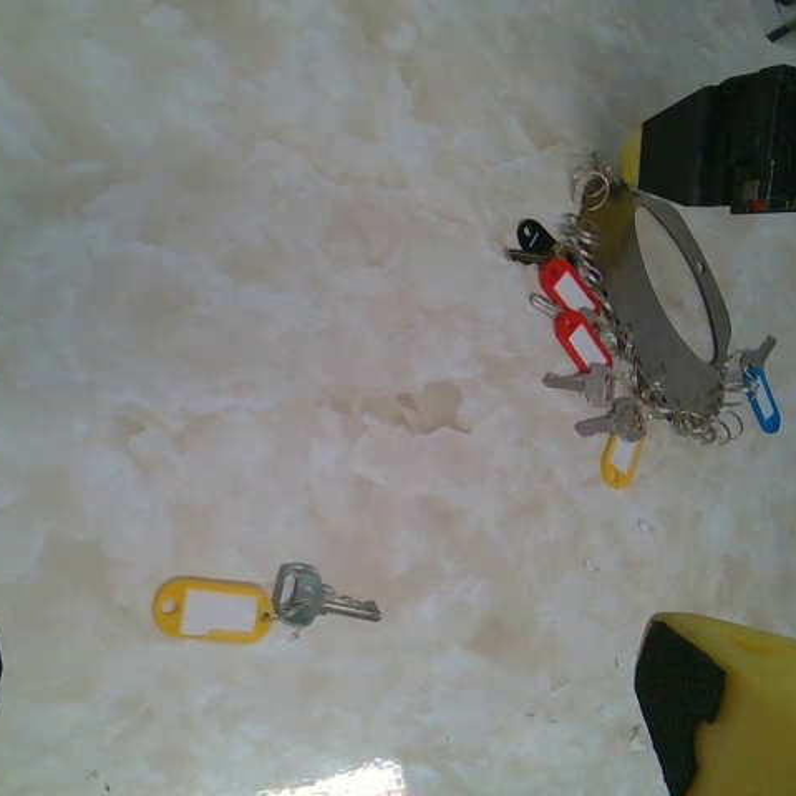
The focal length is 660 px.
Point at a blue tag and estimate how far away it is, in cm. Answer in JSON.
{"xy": [770, 418], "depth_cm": 45.1}
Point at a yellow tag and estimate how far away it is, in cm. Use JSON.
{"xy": [231, 612], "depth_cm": 26.0}
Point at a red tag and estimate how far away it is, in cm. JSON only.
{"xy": [563, 282], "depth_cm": 37.5}
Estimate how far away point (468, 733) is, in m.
0.30
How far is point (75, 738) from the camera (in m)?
0.23
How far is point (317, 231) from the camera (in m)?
0.31
